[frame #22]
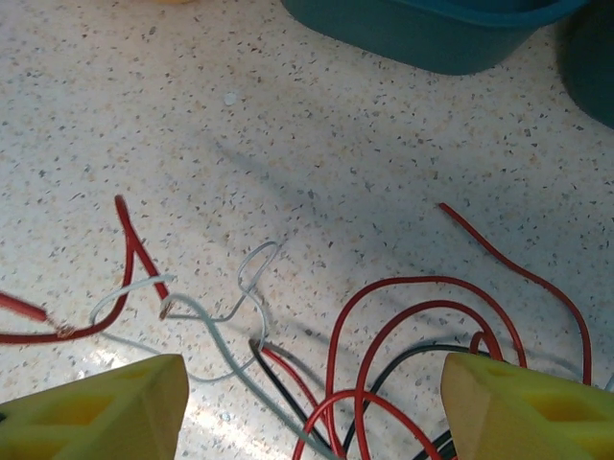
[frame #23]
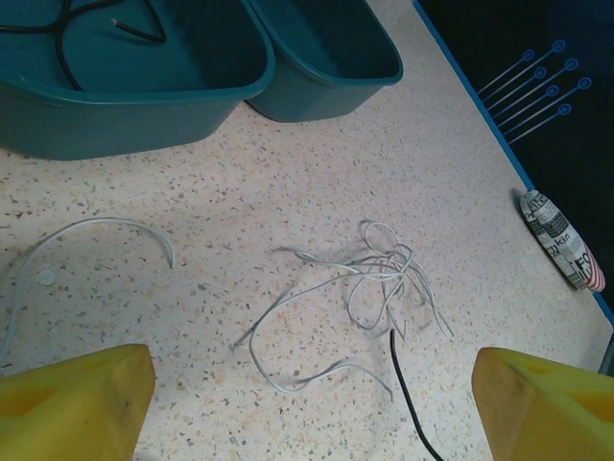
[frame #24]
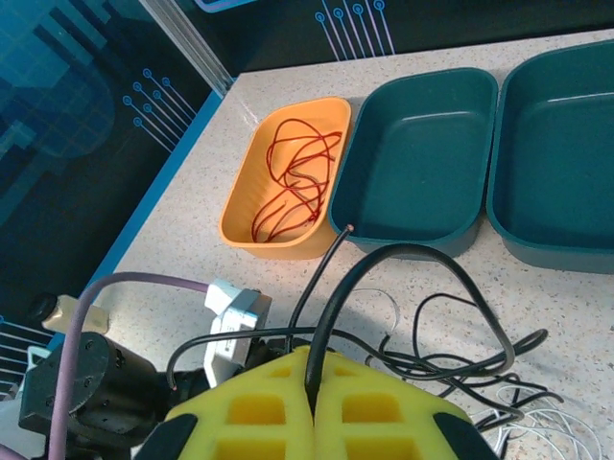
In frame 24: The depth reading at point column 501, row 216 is 37.4cm.
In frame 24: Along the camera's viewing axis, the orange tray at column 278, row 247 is 44.1cm out.
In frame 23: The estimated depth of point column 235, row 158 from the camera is 26.3cm.
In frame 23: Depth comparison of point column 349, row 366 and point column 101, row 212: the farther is point column 349, row 366.
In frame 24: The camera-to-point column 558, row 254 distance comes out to 30.5cm.
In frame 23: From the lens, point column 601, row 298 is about 59.7cm away.
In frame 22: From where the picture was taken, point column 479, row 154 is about 20.4cm away.
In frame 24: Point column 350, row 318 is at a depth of 42.5cm.
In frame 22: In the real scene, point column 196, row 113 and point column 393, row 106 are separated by 11.2cm, point to point.
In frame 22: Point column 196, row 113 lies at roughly 21.3cm from the camera.
